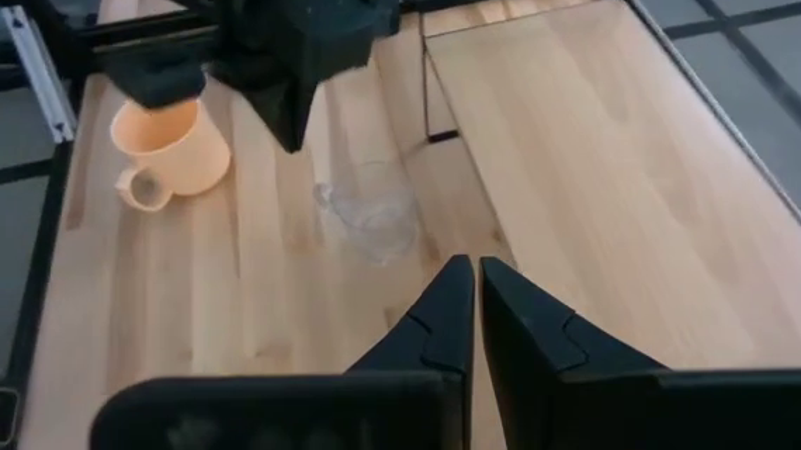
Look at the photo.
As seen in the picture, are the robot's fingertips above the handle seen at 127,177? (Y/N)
N
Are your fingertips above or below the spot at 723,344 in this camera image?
above
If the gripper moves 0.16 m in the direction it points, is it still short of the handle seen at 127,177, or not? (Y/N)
Y
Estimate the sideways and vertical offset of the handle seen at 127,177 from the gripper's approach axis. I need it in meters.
left: 0.304, down: 0.075
